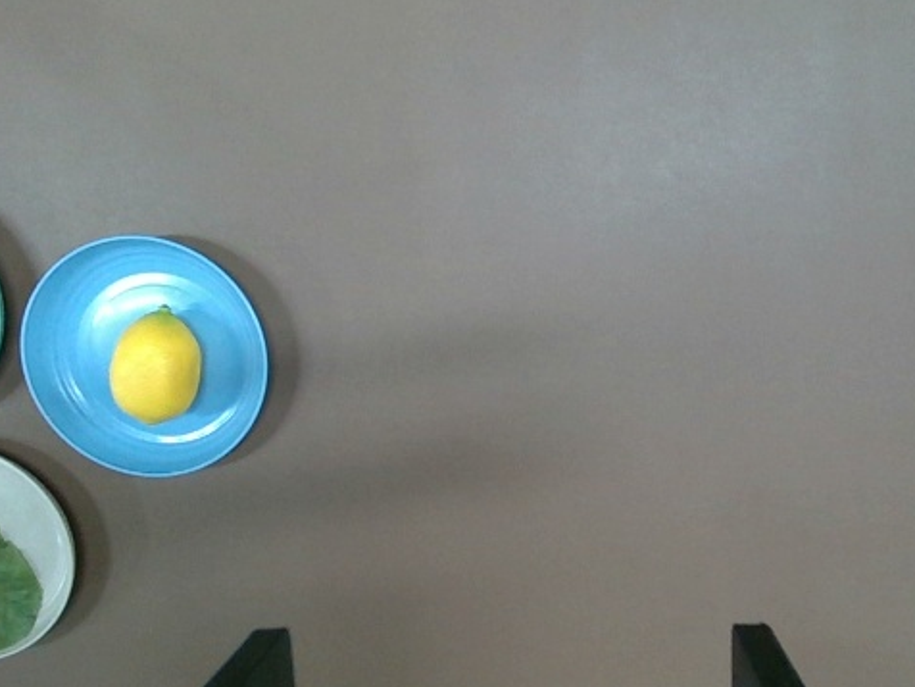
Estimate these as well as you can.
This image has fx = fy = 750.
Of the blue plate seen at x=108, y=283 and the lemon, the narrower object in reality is the lemon.
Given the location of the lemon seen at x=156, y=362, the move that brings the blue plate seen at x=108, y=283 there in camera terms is 6.3 cm right, 6.5 cm down and 4.3 cm back.
